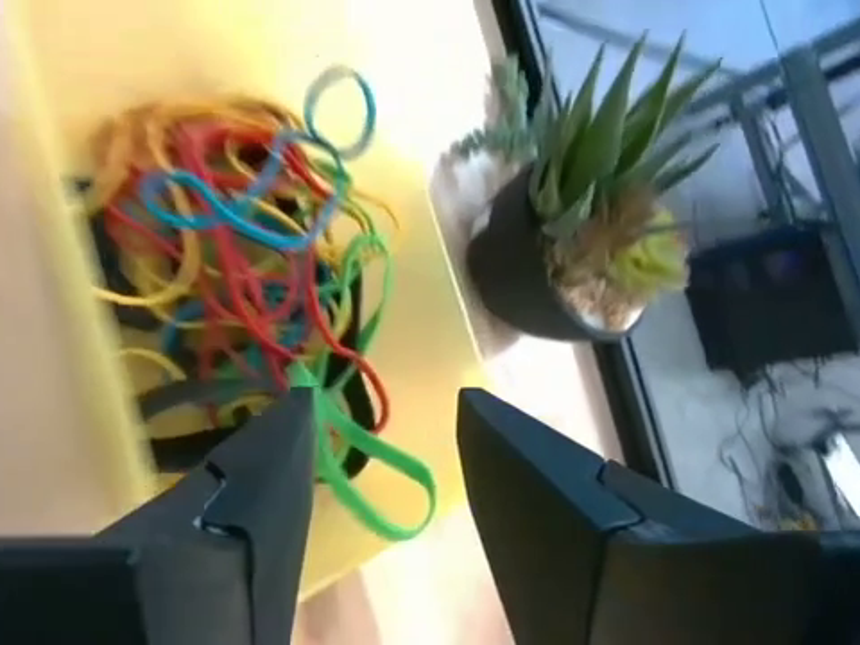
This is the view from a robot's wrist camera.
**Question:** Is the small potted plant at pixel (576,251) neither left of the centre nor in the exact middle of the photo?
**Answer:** yes

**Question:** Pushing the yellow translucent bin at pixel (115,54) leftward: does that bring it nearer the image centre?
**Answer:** no

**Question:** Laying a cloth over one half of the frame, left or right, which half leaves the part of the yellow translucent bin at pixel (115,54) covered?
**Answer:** left

